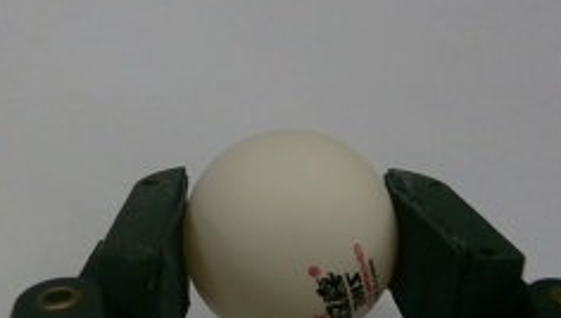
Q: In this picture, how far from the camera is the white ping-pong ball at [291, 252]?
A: 3.0 in, roughly.
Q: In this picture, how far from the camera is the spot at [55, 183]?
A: 6.8 in, roughly.
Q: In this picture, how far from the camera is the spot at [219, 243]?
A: 3.2 in, roughly.
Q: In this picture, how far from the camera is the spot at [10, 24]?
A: 8.4 in, roughly.
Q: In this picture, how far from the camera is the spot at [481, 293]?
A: 2.8 in, roughly.
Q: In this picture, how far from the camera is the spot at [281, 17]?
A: 9.8 in, roughly.
